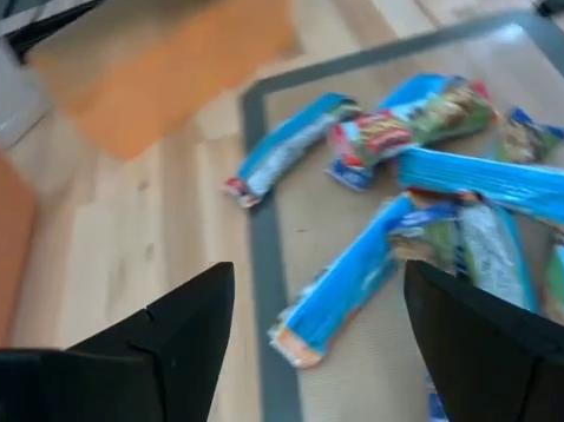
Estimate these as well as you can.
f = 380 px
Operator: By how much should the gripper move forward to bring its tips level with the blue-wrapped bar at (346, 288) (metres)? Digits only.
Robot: 0.112
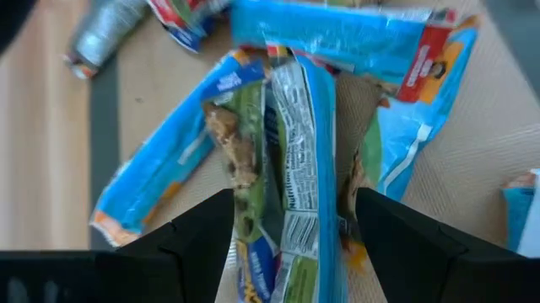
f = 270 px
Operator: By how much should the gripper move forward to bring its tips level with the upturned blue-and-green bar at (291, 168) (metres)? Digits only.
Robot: 0.020
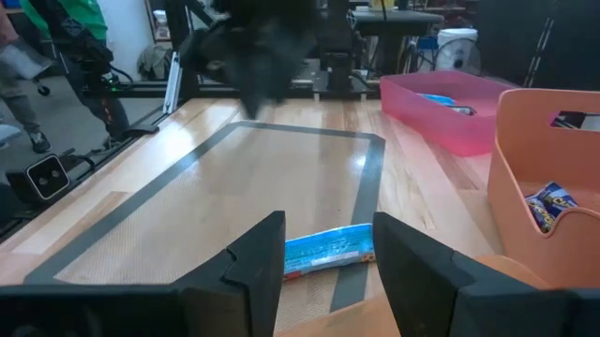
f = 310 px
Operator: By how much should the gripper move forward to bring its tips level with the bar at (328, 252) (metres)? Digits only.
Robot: 0.133
